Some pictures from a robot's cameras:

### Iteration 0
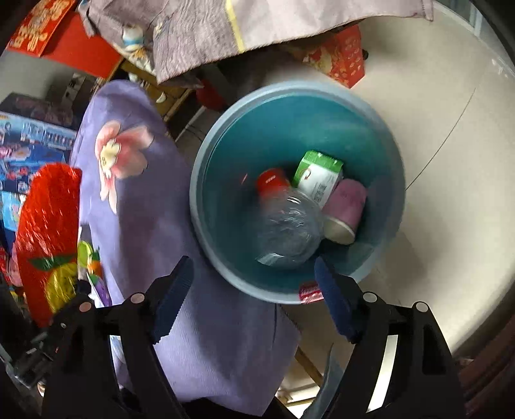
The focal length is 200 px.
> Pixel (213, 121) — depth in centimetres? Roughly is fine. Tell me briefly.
Pixel (213, 121) sits about 82 cm away.
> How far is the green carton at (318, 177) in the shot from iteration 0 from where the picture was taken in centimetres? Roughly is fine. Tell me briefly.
Its depth is about 31 cm.

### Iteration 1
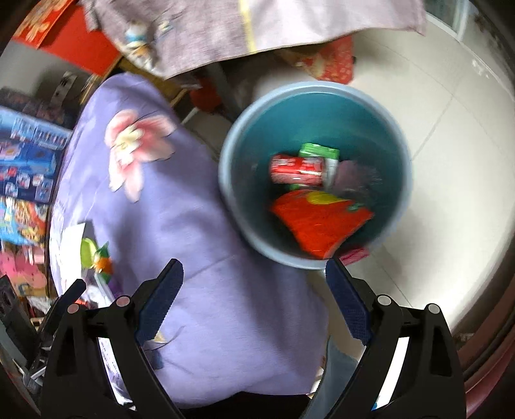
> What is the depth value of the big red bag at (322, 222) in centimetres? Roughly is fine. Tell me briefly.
I'd estimate 20 cm.
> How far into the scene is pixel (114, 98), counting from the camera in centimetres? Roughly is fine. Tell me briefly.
It's about 26 cm away.
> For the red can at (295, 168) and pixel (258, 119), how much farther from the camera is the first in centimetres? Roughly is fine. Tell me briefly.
About 6 cm further away.

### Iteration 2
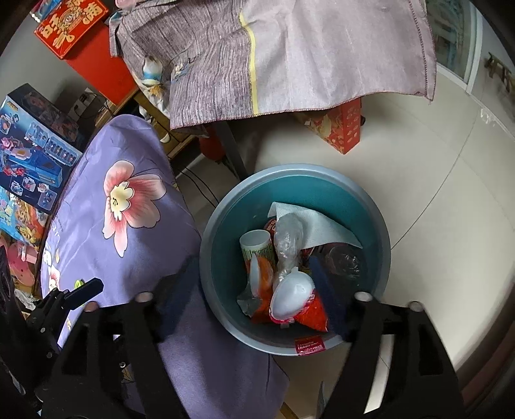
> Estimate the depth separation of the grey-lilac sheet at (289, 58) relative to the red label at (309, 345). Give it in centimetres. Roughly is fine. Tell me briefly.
Roughly 15 cm.
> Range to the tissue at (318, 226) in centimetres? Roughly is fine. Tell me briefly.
The tissue at (318, 226) sits about 27 cm away.
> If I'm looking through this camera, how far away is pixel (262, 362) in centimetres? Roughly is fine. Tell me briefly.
Approximately 20 cm.
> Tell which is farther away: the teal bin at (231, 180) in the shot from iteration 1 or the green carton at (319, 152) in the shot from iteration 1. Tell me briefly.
The green carton, I'd say.
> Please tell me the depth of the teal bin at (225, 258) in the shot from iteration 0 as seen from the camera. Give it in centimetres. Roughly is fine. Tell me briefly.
21 cm from the camera.
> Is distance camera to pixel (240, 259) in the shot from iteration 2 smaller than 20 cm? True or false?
False
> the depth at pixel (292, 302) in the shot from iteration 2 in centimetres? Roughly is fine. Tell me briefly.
The camera is 22 cm from pixel (292, 302) in the shot from iteration 2.
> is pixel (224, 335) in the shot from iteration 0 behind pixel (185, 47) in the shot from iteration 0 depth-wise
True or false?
False
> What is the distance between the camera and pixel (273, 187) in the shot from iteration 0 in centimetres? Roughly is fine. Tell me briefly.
The camera is 31 cm from pixel (273, 187) in the shot from iteration 0.
